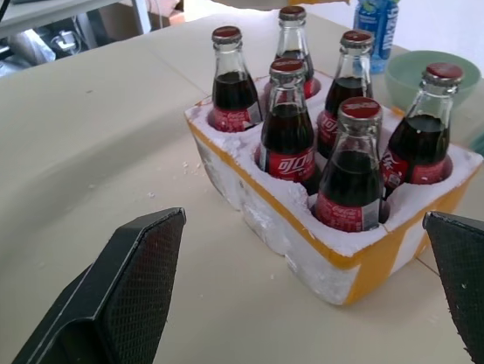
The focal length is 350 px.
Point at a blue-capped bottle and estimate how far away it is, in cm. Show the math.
Position in the image: (376, 22)
Endpoints: (353, 26), (394, 34)
Size in the image = sqrt((394 - 353)^2 + (34 - 26)^2) = 42 px
True size: about 7.4 cm
Distance from the camera = focal length * true size / size in the image = 350 * 7.4 / 42 = 61.7 cm
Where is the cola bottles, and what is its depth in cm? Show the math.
Position in the image: (350, 167)
Endpoints: (340, 230), (376, 102)
Size in the image = sqrt((376 - 340)^2 + (230 - 102)^2) = 133 px
True size: about 9.4 cm
Distance from the camera = focal length * true size / size in the image = 350 * 9.4 / 133 = 24.7 cm
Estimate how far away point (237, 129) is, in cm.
35.5
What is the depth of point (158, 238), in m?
0.082
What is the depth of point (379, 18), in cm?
56.6
